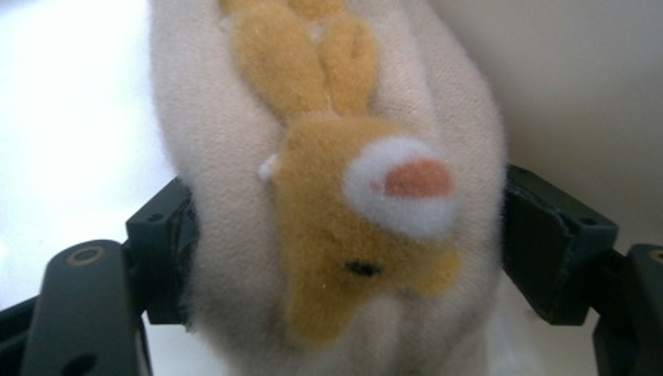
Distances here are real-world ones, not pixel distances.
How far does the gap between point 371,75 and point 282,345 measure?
2.61 inches

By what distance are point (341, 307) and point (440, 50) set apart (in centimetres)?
7.1

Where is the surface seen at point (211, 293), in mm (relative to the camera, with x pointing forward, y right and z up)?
(77, -27, -24)

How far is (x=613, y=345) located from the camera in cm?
7.0

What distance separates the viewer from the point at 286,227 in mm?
76

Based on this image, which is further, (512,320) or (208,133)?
(512,320)

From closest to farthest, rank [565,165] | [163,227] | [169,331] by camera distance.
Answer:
1. [163,227]
2. [169,331]
3. [565,165]

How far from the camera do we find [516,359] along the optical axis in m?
0.123

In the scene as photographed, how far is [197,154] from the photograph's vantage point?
0.255ft

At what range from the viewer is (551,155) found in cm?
13.7

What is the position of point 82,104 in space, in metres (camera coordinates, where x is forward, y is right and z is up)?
(0.134, -0.099, 0.033)

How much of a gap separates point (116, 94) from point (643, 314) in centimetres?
17.2

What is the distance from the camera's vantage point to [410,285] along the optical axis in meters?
0.081

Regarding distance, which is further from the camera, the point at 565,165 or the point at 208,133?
the point at 565,165

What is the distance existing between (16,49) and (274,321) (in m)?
0.152

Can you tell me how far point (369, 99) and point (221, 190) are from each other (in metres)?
0.040

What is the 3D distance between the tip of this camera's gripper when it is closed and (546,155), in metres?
0.082

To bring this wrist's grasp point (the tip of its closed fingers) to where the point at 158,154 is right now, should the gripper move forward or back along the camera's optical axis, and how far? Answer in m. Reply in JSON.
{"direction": "forward", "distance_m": 0.022}

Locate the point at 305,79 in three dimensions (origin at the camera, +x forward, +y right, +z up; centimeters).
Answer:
(7.8, -0.6, 2.5)

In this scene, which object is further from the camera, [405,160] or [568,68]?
[568,68]

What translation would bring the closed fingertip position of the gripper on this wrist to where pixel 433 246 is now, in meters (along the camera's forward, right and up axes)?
(-0.034, 0.013, -0.011)

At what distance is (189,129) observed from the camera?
0.078 meters

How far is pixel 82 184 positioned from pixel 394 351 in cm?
13.0

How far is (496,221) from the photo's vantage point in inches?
3.56

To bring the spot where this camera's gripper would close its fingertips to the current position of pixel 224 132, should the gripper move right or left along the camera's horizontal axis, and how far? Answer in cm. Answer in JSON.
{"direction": "left", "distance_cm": 3.4}

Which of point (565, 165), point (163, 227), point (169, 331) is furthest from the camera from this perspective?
point (565, 165)

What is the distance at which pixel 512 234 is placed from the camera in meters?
0.092
